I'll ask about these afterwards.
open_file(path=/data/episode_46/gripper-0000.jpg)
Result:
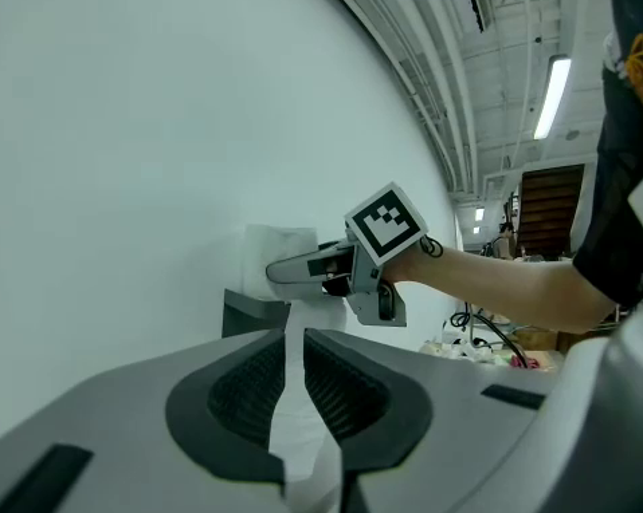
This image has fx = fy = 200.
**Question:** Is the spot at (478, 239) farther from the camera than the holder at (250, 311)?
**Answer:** Yes

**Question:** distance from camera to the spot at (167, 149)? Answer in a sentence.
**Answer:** That's 19.3 cm.

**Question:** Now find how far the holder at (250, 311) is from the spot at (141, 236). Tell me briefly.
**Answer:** About 15.9 cm apart.

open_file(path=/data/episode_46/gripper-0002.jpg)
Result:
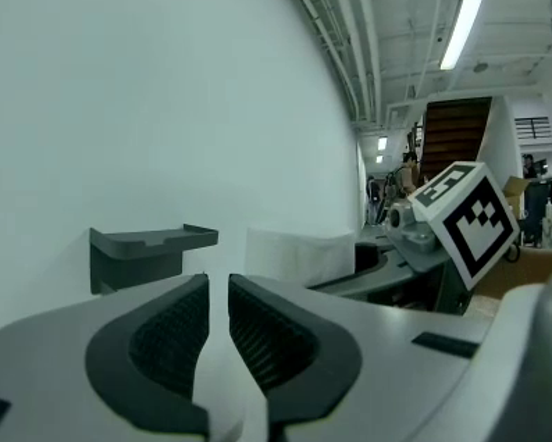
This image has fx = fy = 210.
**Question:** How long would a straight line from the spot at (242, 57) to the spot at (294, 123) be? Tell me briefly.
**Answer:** Straight line: 43.1 cm.

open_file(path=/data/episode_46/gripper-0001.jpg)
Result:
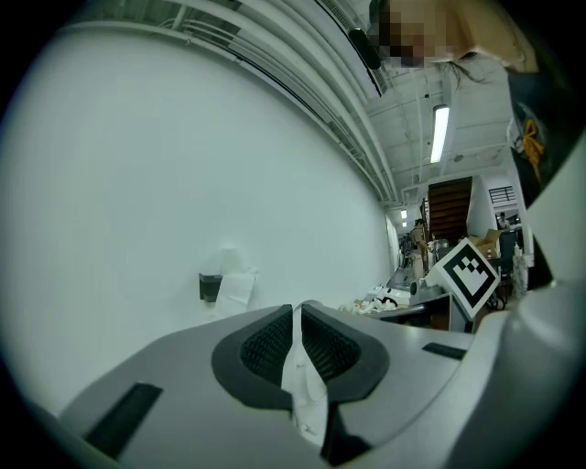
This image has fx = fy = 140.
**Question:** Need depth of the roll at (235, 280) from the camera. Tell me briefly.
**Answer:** 43.1 cm, roughly.

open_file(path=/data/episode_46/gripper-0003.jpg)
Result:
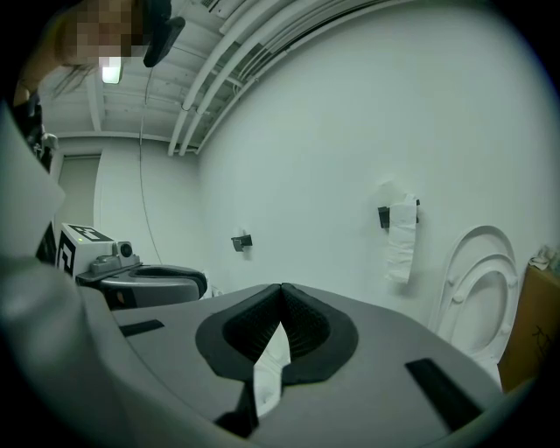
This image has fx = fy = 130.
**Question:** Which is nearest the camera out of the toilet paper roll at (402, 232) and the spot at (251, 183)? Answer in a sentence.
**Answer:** That would be the toilet paper roll at (402, 232).

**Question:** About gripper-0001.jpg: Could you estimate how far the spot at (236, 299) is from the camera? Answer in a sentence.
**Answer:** I'd estimate 41.9 cm.

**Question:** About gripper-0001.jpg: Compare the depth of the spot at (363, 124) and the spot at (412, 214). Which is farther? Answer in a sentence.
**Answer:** The farther one is the spot at (412, 214).

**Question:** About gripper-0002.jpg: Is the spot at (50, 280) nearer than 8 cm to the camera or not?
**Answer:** No

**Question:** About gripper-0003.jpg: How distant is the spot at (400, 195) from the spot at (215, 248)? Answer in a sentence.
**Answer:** I get 196.0 cm.

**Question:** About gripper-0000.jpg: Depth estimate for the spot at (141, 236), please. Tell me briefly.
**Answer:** Close to 18.2 cm.

